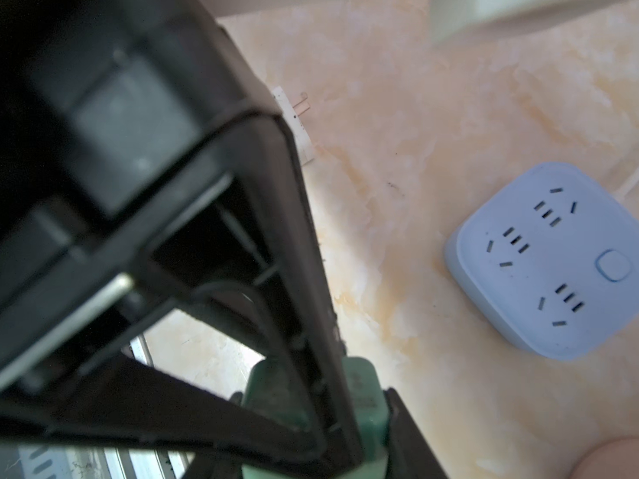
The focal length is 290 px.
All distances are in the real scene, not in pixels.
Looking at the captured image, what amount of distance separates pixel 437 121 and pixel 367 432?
228 mm

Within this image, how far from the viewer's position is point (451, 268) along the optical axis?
207mm

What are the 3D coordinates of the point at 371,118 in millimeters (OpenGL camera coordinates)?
(43, 94, -246)

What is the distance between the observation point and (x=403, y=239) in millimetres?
225

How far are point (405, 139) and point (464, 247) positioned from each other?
97 millimetres

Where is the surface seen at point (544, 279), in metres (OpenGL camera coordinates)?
(0.136, -0.023, -0.180)

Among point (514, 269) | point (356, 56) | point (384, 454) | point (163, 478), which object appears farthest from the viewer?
point (356, 56)

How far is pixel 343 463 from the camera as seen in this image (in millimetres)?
71

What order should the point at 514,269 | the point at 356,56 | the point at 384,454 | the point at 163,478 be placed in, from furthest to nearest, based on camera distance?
the point at 356,56
the point at 163,478
the point at 514,269
the point at 384,454

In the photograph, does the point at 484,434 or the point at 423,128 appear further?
the point at 423,128

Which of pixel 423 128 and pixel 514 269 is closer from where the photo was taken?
pixel 514 269

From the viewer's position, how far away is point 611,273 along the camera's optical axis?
6.94 inches

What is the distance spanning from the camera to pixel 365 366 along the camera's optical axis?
0.093 metres

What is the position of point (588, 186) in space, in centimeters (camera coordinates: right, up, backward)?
(16.8, 3.1, -18.8)

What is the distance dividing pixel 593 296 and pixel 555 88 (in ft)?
0.502

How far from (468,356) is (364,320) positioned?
0.074 meters

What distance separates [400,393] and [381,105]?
21.1 cm

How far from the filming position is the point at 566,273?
180 mm

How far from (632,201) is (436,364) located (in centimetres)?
17.5

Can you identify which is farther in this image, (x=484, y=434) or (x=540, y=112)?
(x=540, y=112)

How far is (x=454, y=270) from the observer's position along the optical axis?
0.671 feet

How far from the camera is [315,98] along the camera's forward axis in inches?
10.08

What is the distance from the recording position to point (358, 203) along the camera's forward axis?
0.769 ft
